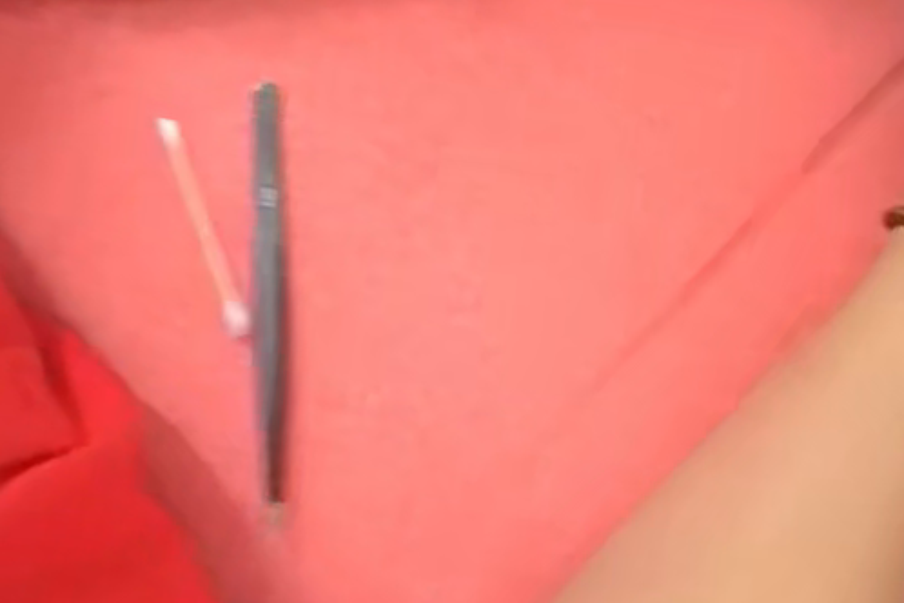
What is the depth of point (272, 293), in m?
0.34
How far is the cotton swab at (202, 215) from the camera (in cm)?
34.7
